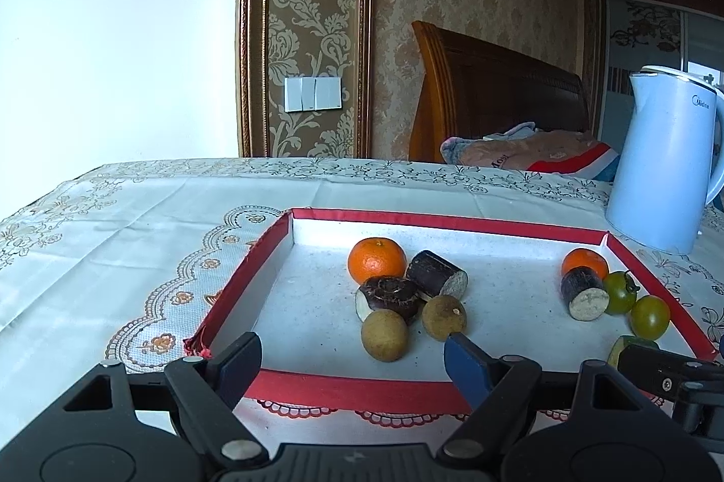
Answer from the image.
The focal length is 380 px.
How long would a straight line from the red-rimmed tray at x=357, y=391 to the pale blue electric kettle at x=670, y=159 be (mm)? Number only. 459
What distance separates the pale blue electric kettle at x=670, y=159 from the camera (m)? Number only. 0.335
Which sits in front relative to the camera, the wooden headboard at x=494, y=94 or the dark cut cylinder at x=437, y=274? dark cut cylinder
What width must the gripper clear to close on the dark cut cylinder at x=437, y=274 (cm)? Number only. 3.1
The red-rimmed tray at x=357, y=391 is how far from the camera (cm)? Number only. 16.6
